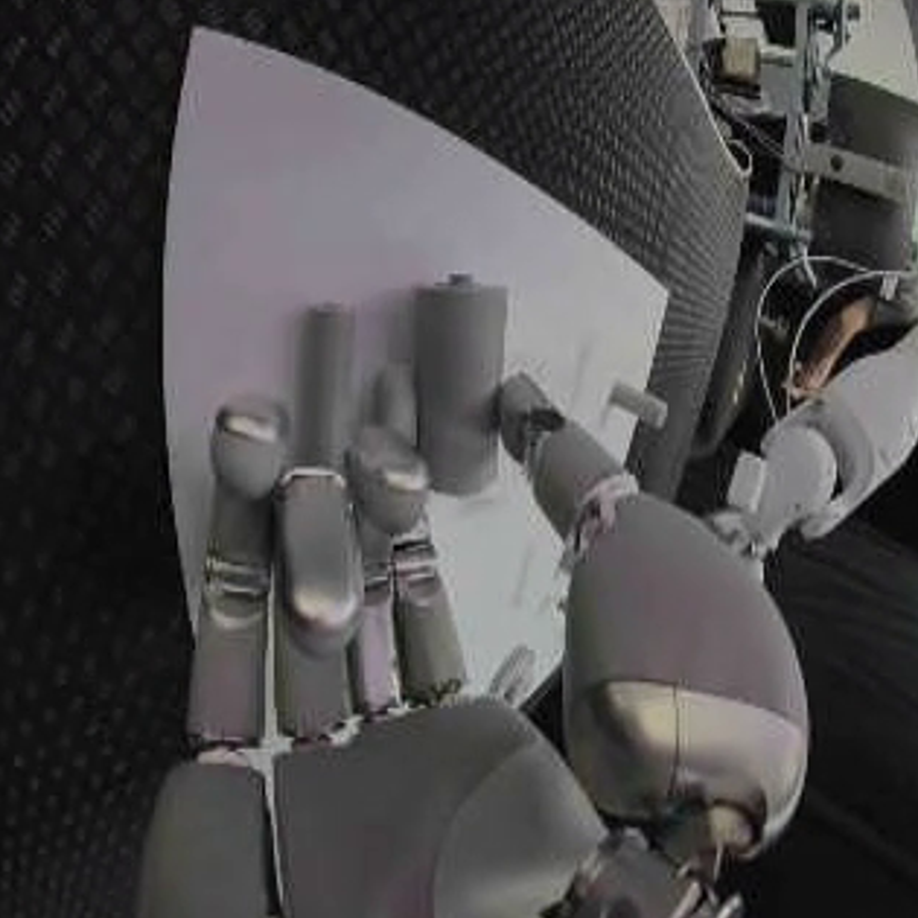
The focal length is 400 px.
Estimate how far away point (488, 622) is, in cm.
27.0
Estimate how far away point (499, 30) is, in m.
0.124
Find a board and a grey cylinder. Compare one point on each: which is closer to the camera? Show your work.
Board: pixel (263, 185), depth ≈ 9.1 cm
Grey cylinder: pixel (459, 380), depth ≈ 13.8 cm
Depths: 9.1 < 13.8
Closer: board
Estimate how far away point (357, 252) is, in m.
0.120
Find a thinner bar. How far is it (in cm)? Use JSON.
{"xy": [330, 359], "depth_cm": 11.1}
